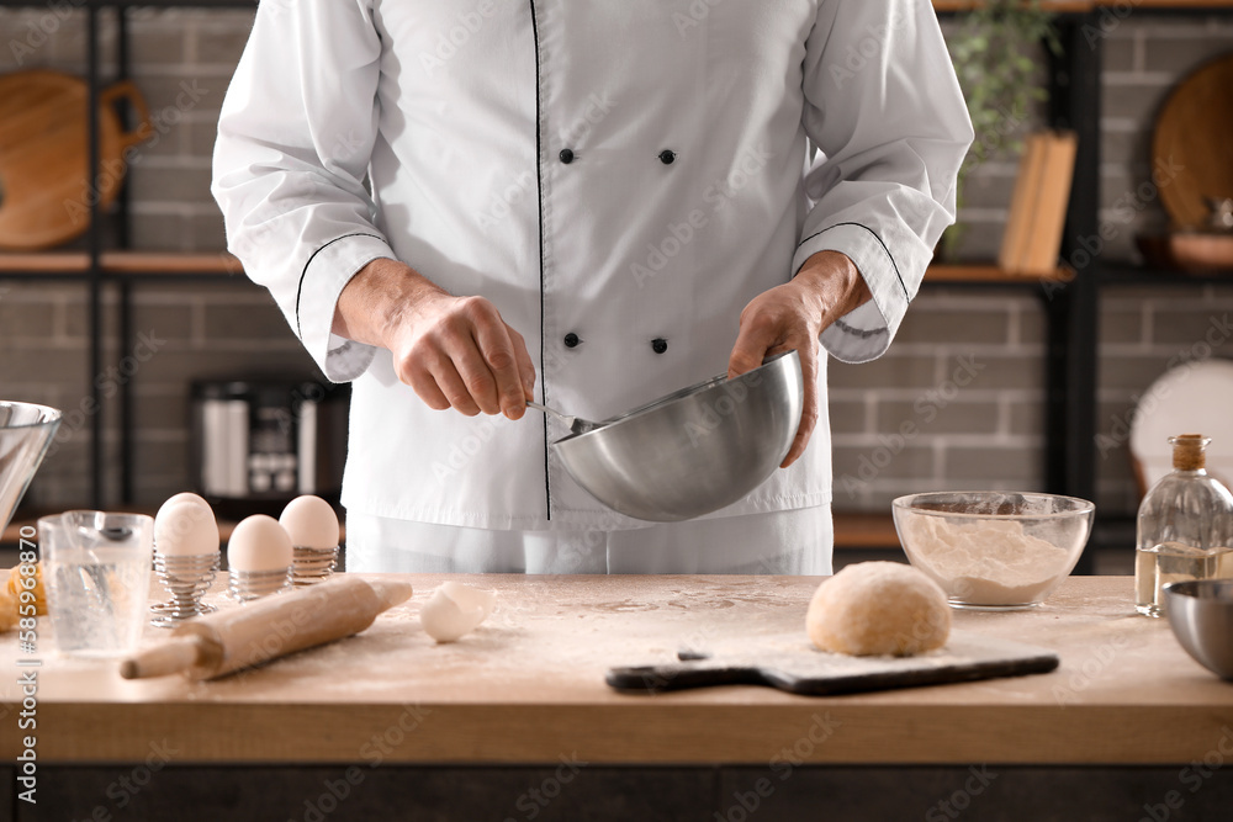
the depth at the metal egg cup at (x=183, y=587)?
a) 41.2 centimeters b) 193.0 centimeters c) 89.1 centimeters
b
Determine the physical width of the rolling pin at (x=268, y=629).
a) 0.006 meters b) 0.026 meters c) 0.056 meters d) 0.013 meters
c
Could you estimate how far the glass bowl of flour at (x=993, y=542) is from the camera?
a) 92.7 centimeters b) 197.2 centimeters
b
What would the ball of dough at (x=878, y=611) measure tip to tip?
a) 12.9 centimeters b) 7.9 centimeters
a
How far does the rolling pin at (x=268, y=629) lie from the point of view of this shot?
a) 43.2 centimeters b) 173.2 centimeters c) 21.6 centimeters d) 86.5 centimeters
b
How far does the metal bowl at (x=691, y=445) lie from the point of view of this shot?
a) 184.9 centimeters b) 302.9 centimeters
a
